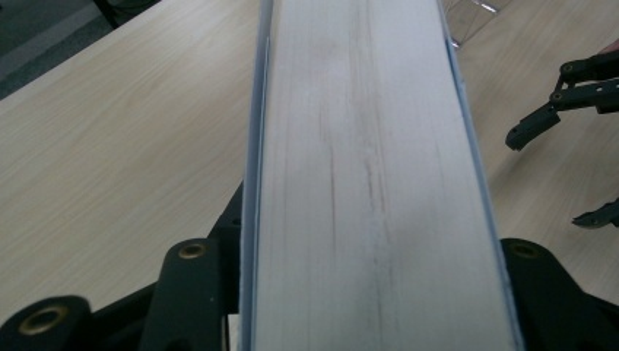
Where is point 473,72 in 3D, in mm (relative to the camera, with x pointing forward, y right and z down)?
(358, 186, -117)

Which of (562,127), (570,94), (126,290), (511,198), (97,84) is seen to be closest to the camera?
(570,94)

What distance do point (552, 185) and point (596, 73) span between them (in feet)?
0.353

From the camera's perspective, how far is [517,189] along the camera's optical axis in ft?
0.993

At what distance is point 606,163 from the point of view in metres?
0.310

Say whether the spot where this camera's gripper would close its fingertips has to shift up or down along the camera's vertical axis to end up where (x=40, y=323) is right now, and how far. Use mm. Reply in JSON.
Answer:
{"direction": "down", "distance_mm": 20}

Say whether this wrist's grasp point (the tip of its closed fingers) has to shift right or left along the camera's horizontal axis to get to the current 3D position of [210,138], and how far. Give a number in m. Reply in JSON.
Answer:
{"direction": "left", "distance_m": 0.113}

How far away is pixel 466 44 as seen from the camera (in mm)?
374

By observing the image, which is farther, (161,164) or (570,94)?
(161,164)

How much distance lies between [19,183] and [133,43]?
0.200 metres

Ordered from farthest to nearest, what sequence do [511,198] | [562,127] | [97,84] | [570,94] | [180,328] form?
[97,84] > [562,127] > [511,198] > [570,94] > [180,328]

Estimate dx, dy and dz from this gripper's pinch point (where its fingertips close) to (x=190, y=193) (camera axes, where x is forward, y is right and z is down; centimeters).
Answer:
(19.5, -12.6, 1.0)

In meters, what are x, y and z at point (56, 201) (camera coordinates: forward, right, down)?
(0.309, -0.249, 0.025)

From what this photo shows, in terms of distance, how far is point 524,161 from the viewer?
1.029 feet

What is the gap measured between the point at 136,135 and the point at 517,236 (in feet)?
1.276

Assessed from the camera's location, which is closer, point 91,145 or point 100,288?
point 100,288

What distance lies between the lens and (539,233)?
28.5cm

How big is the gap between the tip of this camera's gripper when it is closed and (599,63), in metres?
0.259

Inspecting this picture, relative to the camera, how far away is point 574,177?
0.306 metres

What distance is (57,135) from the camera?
0.338 metres

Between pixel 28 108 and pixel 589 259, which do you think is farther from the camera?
pixel 28 108

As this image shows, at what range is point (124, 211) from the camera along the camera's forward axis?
0.303 metres

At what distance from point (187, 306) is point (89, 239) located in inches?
11.71

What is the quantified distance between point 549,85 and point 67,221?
20.46 inches

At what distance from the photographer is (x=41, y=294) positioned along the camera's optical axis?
275 mm

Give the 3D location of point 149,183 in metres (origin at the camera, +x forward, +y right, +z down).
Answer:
(0.314, -0.159, 0.008)

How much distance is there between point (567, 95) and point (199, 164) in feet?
1.057
